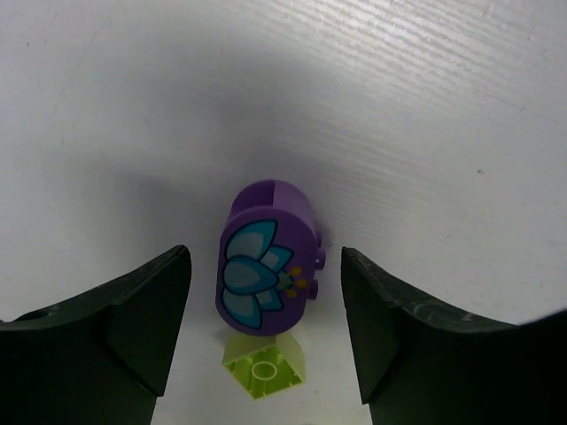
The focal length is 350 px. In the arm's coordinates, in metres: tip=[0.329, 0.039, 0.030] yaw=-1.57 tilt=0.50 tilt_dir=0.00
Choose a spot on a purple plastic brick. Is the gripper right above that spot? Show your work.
Purple plastic brick: at (270, 254)
Spot straight below the gripper: (264, 254)
Error right in the image ≈ 0.003 m
Error up in the image ≈ 0.006 m
Image right, in the arm's axes = (cos(yaw), sin(yaw)) = (cos(-1.57), sin(-1.57)) = (0.001, -1.000)
Image up, in the arm's axes = (-sin(yaw), cos(yaw)) = (1.000, 0.001)
Move = error right × image right + error up × image up = 0.003 × (0.001, -1.000) + 0.006 × (1.000, 0.001) = (0.006, -0.003) m
Target = tip + move = (0.329, 0.039) + (0.006, -0.003) = (0.335, 0.036) m
Distance to move = √(0.006² + (-0.003)²) = 0.007 m
Lined up (within 0.02 m)? 0.007 < 0.02, so yes
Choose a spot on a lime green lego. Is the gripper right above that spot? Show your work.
Lime green lego: at (267, 363)
Spot straight below the gripper: (264, 254)
Error right in the image ≈ 0.000 m
Error up in the image ≈ -0.063 m
Image right, in the arm's axes = (cos(yaw), sin(yaw)) = (cos(-1.57), sin(-1.57)) = (0.001, -1.000)
Image up, in the arm's axes = (-sin(yaw), cos(yaw)) = (1.000, 0.001)
Move = error right × image right + error up × image up = 0.000 × (0.001, -1.000) + (-0.063) × (1.000, 0.001) = (-0.063, 0.000) m
Target = tip + move = (0.329, 0.039) + (-0.063, 0.000) = (0.266, 0.039) m
Distance to move = √((-0.063)² + 0.000²) = 0.063 m
Lined up (within 0.02 m)? 0.063 ≥ 0.02, so no
